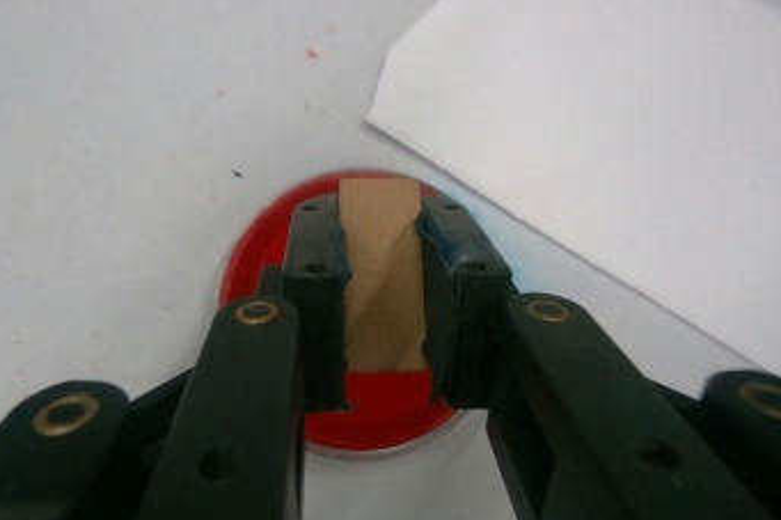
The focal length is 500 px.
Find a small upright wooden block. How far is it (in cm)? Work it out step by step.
Position in the image: (385, 305)
Endpoints: (380, 177), (385, 369)
Size in the image = √((385 − 380)² + (369 − 177)²) = 192 px
Actual size ≈ 3.9 cm
Depth = focal length × actual size / size in the image = 500 × 3.9 / 192 = 10.2 cm
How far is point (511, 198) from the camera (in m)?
0.15
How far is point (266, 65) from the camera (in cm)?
16.8
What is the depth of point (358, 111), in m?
0.16
